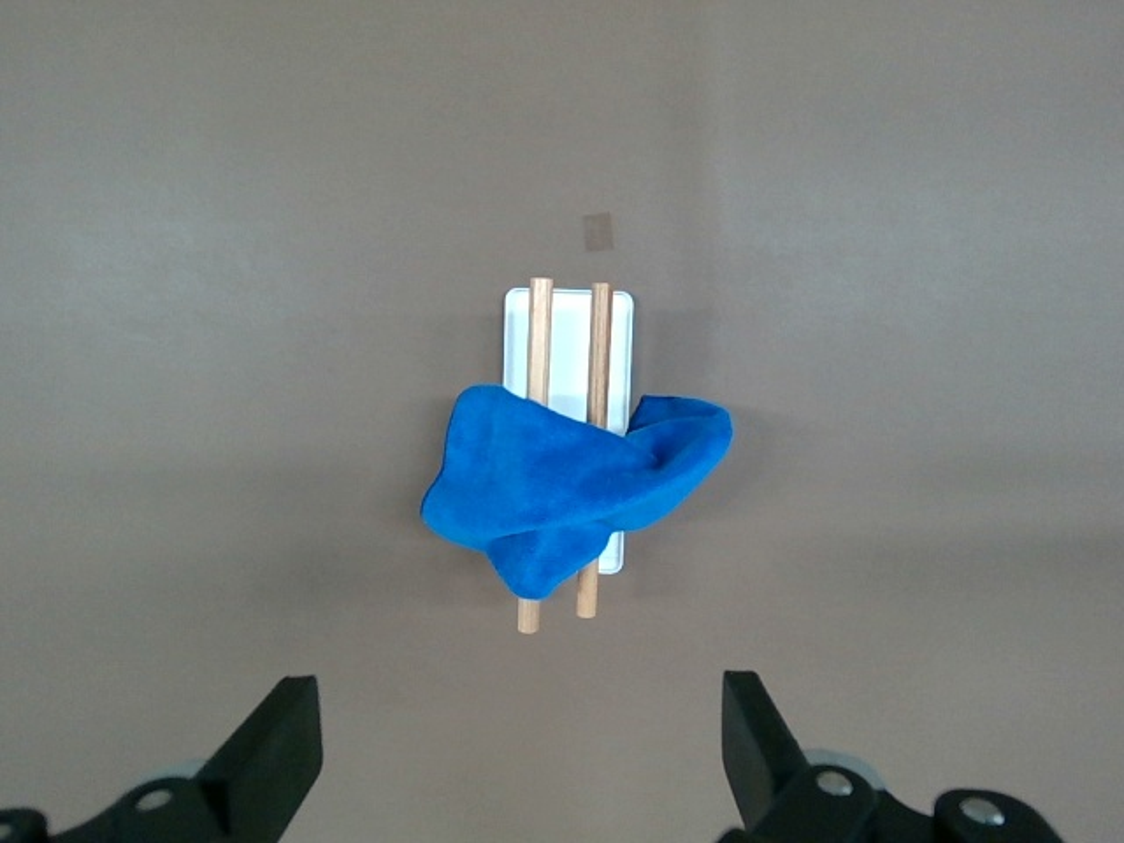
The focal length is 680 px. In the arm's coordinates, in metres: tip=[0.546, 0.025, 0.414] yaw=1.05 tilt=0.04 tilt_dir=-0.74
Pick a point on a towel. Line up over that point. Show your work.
Towel: at (533, 490)
Where the gripper would land: (555, 472)
Offset right in the image ≈ -0.013 m
Offset up in the image ≈ -0.011 m
Image right, in the arm's axes = (cos(yaw), sin(yaw)) = (cos(1.05), sin(1.05)) = (0.498, 0.867)
Image up, in the arm's axes = (-sin(yaw), cos(yaw)) = (-0.867, 0.498)
Move = offset right × image right + offset up × image up = -0.013 × (0.498, 0.867) + (-0.011) × (-0.867, 0.498) = (0.003, -0.017) m
New position = tip + move = (0.546, 0.025) + (0.003, -0.017) = (0.549, 0.008) m
Distance to move = √(0.003² + (-0.017)²) = 0.017 m
Lined up to begin with (within 0.02 m)? 0.017 < 0.02, so yes
